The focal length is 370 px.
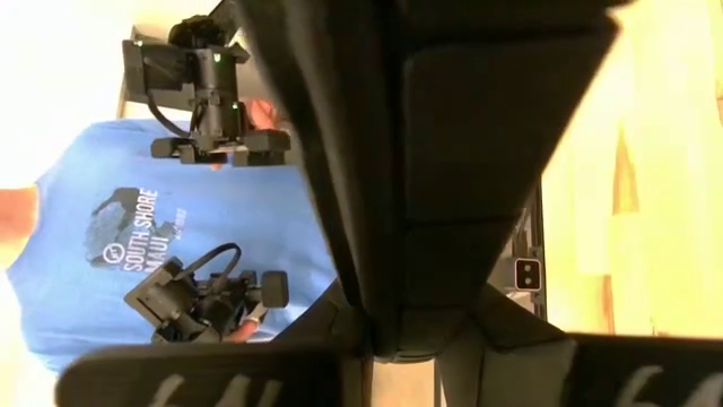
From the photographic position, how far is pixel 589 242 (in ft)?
1.498

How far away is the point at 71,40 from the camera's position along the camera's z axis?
253.1 centimetres

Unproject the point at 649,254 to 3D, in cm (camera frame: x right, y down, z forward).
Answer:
(30.2, 5.5, 39.0)

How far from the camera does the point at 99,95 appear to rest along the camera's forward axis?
251.1 centimetres

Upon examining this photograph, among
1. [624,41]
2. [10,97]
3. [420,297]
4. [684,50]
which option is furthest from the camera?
[10,97]

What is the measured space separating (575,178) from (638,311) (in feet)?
0.583

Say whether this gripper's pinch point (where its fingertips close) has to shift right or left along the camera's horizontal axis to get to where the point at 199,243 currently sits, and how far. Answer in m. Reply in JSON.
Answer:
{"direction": "left", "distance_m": 0.335}

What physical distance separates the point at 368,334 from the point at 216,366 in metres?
0.037

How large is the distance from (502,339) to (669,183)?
437 millimetres

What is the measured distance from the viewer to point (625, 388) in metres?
0.036

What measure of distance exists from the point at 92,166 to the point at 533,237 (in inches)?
31.43

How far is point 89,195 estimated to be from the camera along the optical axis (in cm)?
67.7

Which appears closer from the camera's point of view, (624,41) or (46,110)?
(624,41)

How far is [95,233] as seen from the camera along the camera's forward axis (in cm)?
65.5

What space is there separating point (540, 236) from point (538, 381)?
52.9 centimetres

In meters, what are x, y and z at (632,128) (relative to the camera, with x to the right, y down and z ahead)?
(0.308, -0.088, 0.424)

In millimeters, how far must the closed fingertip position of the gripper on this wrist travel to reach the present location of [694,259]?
393

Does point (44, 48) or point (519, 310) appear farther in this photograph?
point (44, 48)

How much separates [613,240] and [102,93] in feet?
10.197

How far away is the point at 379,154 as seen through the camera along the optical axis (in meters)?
0.046

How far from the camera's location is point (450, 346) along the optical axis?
0.077 metres

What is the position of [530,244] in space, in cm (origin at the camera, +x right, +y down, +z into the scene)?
(23.4, 5.9, 52.8)

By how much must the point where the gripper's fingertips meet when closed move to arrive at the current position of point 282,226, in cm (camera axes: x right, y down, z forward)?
(-18.7, 2.9, 65.1)

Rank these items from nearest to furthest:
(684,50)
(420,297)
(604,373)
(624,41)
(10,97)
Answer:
(604,373)
(420,297)
(684,50)
(624,41)
(10,97)

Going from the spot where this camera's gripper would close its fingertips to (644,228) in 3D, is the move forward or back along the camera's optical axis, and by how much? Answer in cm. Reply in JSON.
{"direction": "forward", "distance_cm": 28.9}

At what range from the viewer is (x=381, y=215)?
53mm

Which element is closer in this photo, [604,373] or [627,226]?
[604,373]
